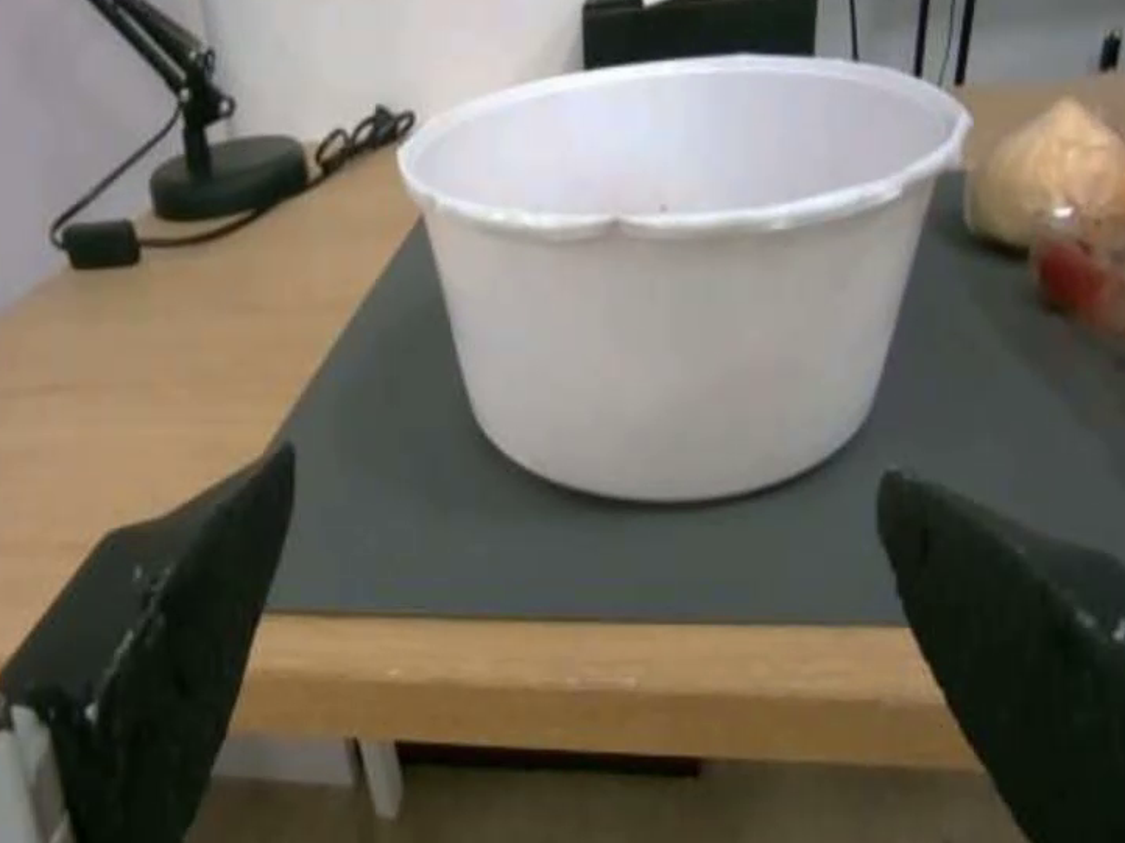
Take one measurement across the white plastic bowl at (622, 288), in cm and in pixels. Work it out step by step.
Physical span ~ 17.2 cm
Edges: (447, 311), (916, 251)
Apparent span = sqrt((916 - 447)**2 + (311 - 251)**2) = 473 px
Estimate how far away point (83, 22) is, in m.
0.821
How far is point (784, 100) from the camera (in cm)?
37.4
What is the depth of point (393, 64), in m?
0.858
